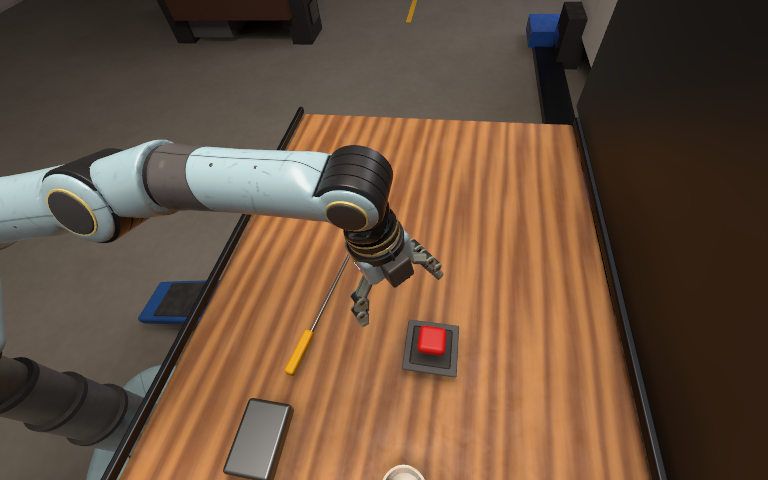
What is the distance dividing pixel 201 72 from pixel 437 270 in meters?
3.743

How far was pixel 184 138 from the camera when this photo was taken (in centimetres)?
277.6

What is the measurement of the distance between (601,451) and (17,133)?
431.3cm

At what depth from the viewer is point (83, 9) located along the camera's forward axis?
4613mm

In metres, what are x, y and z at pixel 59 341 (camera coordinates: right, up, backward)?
(-1.620, -0.507, -1.811)

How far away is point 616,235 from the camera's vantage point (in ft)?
2.884

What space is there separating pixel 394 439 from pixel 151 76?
3.997m

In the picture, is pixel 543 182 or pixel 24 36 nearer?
pixel 543 182

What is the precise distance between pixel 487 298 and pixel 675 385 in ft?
1.179

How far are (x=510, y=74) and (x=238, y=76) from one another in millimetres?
2388

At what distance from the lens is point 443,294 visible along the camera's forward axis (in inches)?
33.83

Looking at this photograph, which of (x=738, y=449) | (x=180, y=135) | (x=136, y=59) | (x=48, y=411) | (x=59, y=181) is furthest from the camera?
(x=136, y=59)

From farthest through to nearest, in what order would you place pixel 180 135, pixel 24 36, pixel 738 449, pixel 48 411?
pixel 24 36 > pixel 180 135 > pixel 48 411 > pixel 738 449

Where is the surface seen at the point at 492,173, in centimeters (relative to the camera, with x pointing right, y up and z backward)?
(32.7, 20.0, -109.2)

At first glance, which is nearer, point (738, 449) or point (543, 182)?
point (738, 449)

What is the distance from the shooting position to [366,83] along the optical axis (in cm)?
306.9

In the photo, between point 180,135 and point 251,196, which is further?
point 180,135

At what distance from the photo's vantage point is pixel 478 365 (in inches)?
29.69

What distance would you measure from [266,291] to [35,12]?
6.417m

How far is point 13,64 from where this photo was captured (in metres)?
3.781

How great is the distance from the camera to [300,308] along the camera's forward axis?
86.4 cm

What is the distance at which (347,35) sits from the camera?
11.943 feet

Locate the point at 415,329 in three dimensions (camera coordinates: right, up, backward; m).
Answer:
(0.068, -0.192, -0.780)
